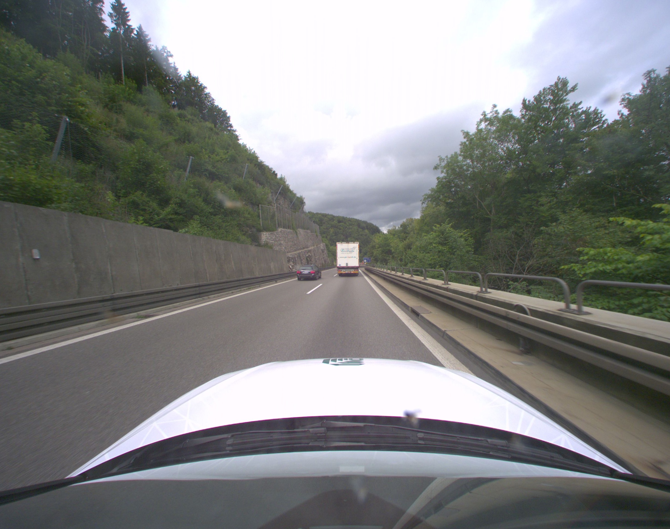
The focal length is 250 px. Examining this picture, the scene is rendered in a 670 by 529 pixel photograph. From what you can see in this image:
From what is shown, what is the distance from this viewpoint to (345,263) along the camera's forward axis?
1086 inches

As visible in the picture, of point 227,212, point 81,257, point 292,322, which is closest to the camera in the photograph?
point 292,322

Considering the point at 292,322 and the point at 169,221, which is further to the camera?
the point at 169,221

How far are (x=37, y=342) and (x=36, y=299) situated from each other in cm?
128

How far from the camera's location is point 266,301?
10362 millimetres

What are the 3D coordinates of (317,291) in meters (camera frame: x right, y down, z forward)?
(-1.24, 1.55, 13.73)

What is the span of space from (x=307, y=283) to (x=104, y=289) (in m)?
12.9

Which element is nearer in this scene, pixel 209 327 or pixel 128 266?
pixel 209 327

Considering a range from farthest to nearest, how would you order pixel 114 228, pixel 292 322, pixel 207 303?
1. pixel 207 303
2. pixel 114 228
3. pixel 292 322

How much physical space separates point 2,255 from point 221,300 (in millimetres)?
6002

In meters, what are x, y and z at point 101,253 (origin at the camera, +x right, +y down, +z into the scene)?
(-7.19, -0.30, 7.58)

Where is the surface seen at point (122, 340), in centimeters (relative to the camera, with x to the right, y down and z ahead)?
(-447, 158, 516)

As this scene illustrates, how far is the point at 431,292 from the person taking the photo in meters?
7.59

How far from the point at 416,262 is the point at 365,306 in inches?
761

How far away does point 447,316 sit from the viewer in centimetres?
623

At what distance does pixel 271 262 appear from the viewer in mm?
23169

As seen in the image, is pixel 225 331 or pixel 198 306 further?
pixel 198 306

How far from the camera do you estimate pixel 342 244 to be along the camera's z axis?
2758 cm

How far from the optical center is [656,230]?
7.02m

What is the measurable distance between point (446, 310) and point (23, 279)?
10.2 meters

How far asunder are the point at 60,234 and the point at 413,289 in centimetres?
1111

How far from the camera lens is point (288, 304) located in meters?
9.66

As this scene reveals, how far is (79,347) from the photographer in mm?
4744
